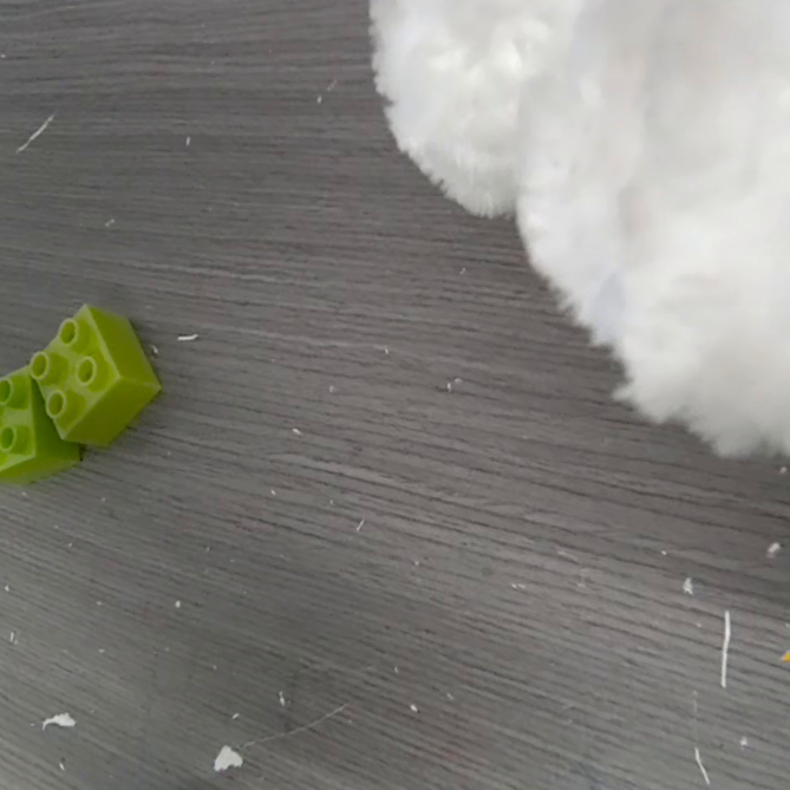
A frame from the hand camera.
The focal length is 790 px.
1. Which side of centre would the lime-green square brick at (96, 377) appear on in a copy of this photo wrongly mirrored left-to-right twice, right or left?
left
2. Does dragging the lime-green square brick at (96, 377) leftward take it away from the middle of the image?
yes
